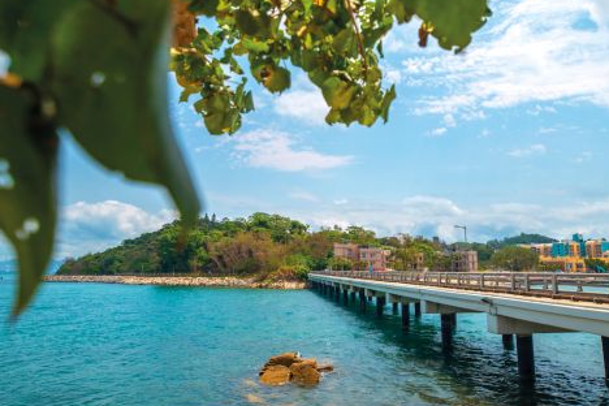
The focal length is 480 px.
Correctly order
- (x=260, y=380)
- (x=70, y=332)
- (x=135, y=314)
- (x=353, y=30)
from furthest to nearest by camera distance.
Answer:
(x=135, y=314) > (x=70, y=332) > (x=260, y=380) > (x=353, y=30)

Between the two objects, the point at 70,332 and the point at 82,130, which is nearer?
the point at 82,130

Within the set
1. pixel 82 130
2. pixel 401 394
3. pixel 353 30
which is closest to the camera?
pixel 82 130

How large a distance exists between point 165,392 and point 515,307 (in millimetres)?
12028

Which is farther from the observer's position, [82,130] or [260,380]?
[260,380]

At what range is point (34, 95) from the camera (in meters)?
0.32

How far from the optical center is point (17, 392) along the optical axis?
63.7 feet

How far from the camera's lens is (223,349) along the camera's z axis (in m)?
25.3

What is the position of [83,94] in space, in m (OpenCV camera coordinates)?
(-0.14, -0.07, 0.32)

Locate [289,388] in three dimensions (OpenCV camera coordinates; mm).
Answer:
(-390, 6002, 15937)

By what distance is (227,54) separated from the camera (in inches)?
115

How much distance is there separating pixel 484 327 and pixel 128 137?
114ft

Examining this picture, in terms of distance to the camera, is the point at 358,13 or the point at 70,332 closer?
the point at 358,13

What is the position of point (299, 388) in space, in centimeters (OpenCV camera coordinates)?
(-5, 600, 1589)

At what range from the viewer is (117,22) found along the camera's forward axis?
11.5 inches

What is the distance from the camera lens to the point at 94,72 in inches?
12.0

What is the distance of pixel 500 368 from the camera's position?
1727cm

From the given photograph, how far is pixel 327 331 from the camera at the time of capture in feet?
99.6

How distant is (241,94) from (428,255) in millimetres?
78703

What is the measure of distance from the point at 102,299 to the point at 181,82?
7206cm

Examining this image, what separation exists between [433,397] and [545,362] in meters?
7.71

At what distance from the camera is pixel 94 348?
29.4 metres

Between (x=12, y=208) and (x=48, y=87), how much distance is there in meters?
0.08
